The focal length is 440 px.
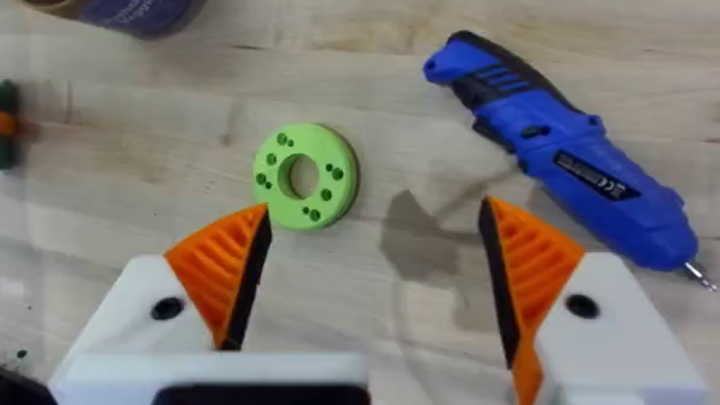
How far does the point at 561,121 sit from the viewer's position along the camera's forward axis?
26.6cm

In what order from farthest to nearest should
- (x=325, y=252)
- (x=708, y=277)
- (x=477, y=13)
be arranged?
(x=325, y=252) > (x=477, y=13) > (x=708, y=277)

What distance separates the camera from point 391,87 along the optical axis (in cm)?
34.7

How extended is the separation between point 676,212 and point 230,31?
1.218ft

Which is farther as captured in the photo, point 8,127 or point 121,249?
point 8,127

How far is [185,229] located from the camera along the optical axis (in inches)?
16.43

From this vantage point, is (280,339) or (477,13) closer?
(477,13)

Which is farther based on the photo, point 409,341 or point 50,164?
point 50,164

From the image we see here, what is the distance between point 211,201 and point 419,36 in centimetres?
23.5

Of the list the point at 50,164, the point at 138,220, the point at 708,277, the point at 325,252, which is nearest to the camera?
the point at 708,277

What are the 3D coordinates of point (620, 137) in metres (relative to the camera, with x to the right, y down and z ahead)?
(0.176, -0.044, 0.295)

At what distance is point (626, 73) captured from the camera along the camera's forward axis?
29.2 cm

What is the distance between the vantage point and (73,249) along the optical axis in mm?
468

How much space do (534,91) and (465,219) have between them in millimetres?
104

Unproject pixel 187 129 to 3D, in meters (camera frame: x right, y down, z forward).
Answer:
(-0.164, -0.069, 0.414)

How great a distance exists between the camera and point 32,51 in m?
0.483

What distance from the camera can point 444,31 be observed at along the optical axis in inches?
13.08

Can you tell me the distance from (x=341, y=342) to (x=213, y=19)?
313 millimetres

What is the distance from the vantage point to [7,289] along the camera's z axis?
0.502 meters

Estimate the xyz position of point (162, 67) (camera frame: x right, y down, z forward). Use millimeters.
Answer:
(-193, -132, 423)

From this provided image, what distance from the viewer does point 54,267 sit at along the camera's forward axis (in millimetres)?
478

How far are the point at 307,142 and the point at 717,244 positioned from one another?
0.948 ft

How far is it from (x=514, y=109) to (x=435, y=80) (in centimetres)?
6.1
